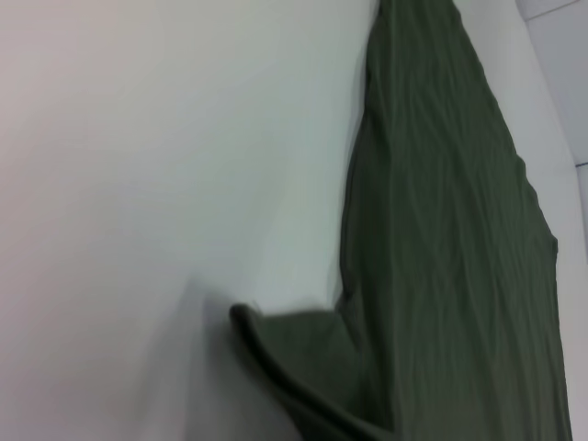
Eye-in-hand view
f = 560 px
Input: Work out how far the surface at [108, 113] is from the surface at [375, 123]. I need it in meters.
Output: 0.188 m
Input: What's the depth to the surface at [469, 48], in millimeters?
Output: 560 mm
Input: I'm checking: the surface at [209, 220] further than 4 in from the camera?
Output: yes
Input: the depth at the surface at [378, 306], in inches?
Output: 10.7 in
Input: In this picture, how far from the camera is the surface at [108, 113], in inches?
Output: 6.8 in
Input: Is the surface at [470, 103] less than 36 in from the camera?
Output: yes
